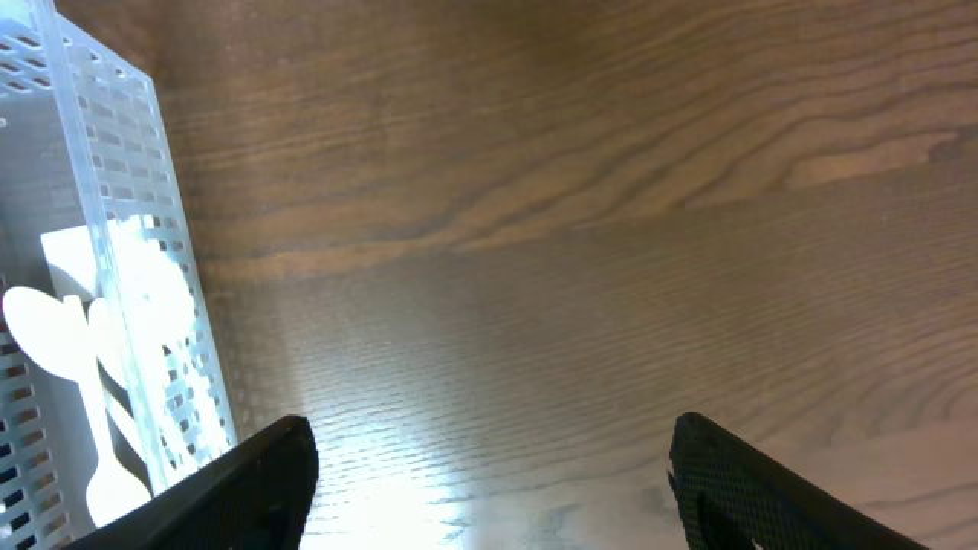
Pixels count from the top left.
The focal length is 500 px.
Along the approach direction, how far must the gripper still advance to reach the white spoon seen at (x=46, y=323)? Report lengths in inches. 6.8 in along the approach axis.
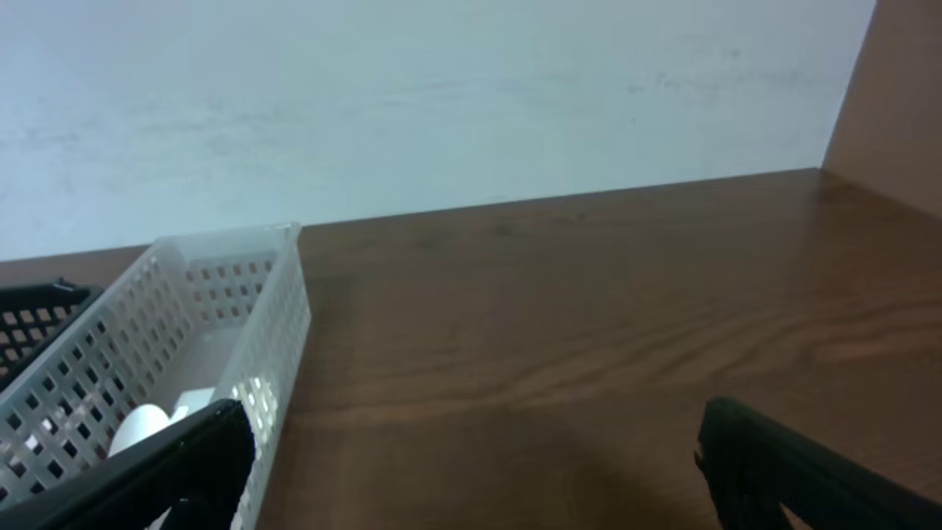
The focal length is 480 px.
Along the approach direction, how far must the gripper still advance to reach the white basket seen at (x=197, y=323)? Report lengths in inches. 11.4 in along the approach axis.
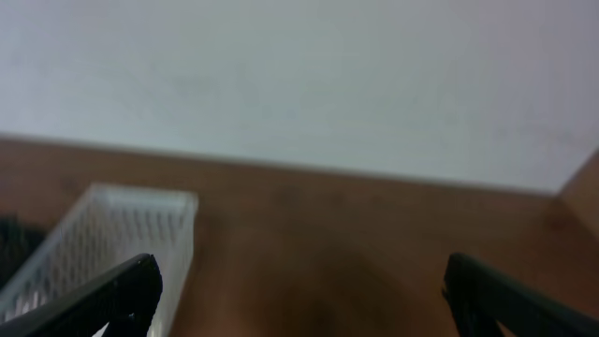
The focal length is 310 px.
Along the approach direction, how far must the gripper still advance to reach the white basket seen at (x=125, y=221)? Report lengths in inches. 9.2 in along the approach axis.
